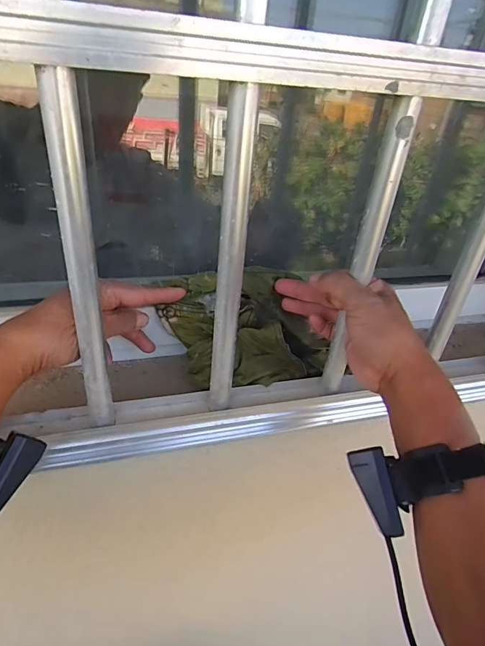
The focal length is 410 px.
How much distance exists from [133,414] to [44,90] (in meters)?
0.294

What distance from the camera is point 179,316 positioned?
459 mm

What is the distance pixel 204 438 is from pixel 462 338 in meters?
0.427

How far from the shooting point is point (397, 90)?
289 millimetres

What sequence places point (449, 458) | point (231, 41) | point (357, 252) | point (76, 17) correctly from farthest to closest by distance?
point (357, 252)
point (449, 458)
point (231, 41)
point (76, 17)

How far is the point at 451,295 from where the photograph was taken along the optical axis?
440 millimetres

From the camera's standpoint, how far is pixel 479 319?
648 mm

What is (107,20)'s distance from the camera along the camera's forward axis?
0.741 ft

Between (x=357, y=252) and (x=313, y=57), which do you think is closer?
(x=313, y=57)

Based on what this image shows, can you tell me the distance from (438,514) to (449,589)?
0.047 m

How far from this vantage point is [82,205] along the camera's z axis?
28.5 cm

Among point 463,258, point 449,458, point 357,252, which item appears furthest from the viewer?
point 463,258

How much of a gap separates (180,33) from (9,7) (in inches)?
3.49

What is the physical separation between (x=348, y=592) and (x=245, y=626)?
1.050 feet

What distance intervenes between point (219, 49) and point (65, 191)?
0.134 meters

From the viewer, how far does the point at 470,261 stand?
0.414 meters

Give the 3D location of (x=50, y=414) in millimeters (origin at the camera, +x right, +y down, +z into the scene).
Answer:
(-192, 92, 407)

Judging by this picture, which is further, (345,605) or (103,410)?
(345,605)

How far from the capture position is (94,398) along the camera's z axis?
377 mm

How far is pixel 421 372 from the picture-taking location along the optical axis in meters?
0.334

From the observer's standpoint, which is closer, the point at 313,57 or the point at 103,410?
the point at 313,57

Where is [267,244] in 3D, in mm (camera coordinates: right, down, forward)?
(35, -111, 580)

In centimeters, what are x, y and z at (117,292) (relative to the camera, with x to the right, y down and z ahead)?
(-12.0, -2.9, 39.2)
